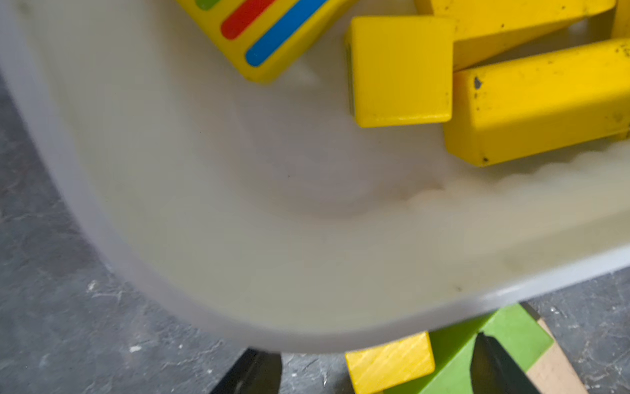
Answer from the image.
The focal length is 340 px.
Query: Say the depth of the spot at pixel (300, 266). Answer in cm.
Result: ~9 cm.
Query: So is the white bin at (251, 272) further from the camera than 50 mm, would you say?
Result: Yes.
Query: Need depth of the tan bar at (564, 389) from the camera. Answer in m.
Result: ~0.14 m.
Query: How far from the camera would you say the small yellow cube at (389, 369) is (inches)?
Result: ~5 in.
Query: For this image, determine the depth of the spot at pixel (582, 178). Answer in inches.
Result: ~4 in.
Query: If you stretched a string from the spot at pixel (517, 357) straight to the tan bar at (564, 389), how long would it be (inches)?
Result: ~2 in.
